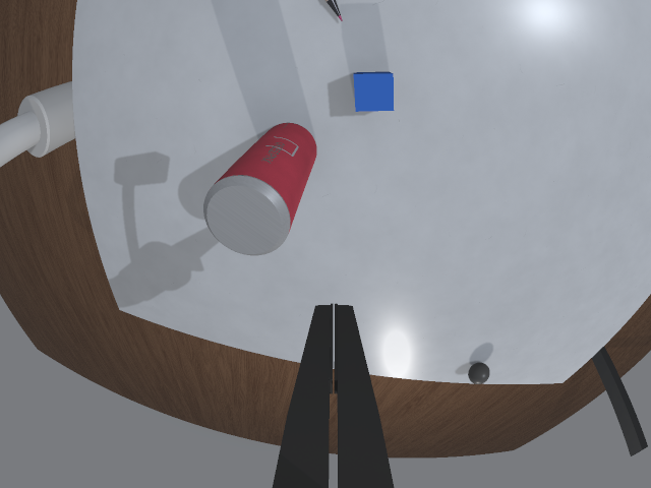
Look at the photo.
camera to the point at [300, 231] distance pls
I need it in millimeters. 326 mm
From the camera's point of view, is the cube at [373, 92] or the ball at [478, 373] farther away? the ball
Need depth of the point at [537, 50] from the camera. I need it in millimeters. 184 mm
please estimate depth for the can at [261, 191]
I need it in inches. 6.0 in
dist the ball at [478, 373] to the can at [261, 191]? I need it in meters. 0.467 m
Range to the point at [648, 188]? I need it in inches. 9.0 in
